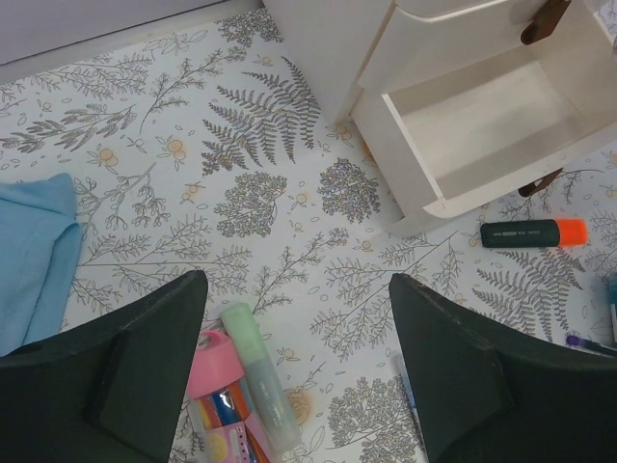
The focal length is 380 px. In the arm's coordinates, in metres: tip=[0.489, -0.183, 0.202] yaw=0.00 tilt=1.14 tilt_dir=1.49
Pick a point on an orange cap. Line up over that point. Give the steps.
Orange cap: at (573, 229)
Where the gripper would land: (262, 309)
Error right in the image: about 0.297 m
Error up in the image: about 0.079 m
Image right, in the arm's axes = (cos(yaw), sin(yaw)) = (cos(0.00), sin(0.00)) = (1.000, 0.000)
Image up, in the arm's axes = (-sin(yaw), cos(yaw)) = (0.000, 1.000)
Move = error right * image right + error up * image up = 0.297 * (1.000, 0.000) + 0.079 * (0.000, 1.000) = (0.297, 0.079) m
Target = tip + move = (0.489, -0.183) + (0.297, 0.079) = (0.786, -0.104) m
Length of the move = sqrt(0.297^2 + 0.079^2) = 0.307 m
Lined up to begin with (within 0.02 m)? 0.307 >= 0.02, so no
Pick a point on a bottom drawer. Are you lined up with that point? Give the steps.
Bottom drawer: at (464, 137)
Where the gripper would land: (262, 309)
Error right in the image: about 0.193 m
Error up in the image: about 0.169 m
Image right, in the arm's axes = (cos(yaw), sin(yaw)) = (cos(0.00), sin(0.00)) = (1.000, 0.000)
Image up, in the arm's axes = (-sin(yaw), cos(yaw)) = (0.000, 1.000)
Move = error right * image right + error up * image up = 0.193 * (1.000, 0.000) + 0.169 * (0.000, 1.000) = (0.193, 0.169) m
Target = tip + move = (0.489, -0.183) + (0.193, 0.169) = (0.682, -0.014) m
Length of the move = sqrt(0.193^2 + 0.169^2) = 0.257 m
Lined up (within 0.02 m)? 0.257 >= 0.02, so no
